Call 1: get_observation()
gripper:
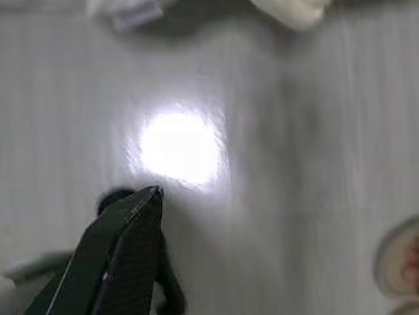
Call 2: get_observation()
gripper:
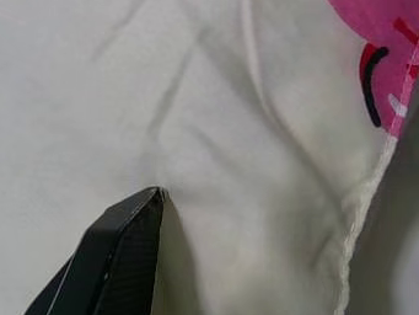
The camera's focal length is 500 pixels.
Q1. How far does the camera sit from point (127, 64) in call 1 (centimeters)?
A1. Point (127, 64) in call 1 sits about 61.7 cm away.

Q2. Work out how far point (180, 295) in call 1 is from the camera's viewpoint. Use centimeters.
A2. Roughly 64.0 cm from the viewpoint.

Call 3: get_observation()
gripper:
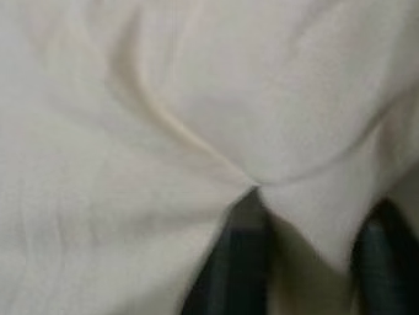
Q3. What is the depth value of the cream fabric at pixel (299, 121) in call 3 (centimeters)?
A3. Roughly 8.3 cm from the viewpoint.

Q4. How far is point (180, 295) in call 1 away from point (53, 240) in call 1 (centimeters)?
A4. It's about 16.7 cm.

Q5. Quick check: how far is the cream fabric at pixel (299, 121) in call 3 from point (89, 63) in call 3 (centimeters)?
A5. Straight line: 6.3 cm.

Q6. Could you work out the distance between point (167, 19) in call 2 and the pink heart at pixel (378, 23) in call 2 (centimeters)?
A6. About 6.4 cm.

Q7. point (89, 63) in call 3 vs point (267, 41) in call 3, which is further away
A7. It would be point (89, 63) in call 3.

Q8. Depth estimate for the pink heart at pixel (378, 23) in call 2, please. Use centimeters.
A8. Depth: 14.7 cm.

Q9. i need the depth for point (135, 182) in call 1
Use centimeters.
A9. Estimated at 63.0 cm.

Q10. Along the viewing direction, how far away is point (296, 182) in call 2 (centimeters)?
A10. About 12.0 cm from the camera.

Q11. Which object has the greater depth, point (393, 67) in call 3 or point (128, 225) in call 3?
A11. My answer is point (128, 225) in call 3.

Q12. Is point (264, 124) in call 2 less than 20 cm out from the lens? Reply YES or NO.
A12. YES

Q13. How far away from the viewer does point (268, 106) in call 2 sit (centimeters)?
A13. Looks like 12.8 cm.

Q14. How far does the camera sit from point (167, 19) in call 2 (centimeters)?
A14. 13.7 cm or so.

